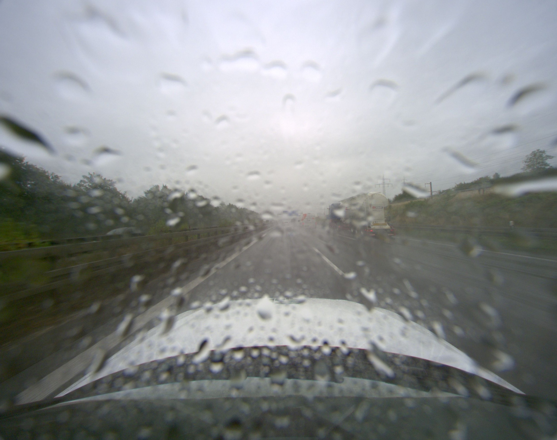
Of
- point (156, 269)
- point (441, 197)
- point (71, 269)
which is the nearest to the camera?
point (71, 269)

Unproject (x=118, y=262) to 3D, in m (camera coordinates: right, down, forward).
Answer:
(-3.93, 1.04, 5.01)

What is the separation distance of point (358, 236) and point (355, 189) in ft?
12.4

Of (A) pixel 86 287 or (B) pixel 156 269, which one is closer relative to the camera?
(A) pixel 86 287

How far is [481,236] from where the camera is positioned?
42.4 ft

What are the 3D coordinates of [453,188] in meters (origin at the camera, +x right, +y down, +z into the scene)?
(18.40, -3.21, 22.36)

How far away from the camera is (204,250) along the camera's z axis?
10.5 metres

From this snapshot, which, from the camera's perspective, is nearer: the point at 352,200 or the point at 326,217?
the point at 352,200

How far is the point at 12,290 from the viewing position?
3.04 meters

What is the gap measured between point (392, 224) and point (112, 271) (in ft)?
54.7

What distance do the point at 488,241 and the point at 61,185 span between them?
43.7 metres

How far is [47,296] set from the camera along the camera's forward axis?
12.2 feet

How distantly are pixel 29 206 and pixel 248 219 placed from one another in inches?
1001

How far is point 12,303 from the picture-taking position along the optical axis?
3.19m

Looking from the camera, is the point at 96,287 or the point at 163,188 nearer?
the point at 96,287

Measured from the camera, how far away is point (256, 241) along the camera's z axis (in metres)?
15.2

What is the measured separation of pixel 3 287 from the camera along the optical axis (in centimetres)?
291

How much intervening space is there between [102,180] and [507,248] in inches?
1912

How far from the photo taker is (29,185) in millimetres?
23965

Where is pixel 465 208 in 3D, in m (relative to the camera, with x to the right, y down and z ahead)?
(17.14, -0.92, 19.46)

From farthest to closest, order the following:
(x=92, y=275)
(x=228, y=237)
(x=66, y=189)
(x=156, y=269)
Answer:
(x=66, y=189)
(x=228, y=237)
(x=156, y=269)
(x=92, y=275)

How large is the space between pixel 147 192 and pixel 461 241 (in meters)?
58.7

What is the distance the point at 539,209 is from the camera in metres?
14.6
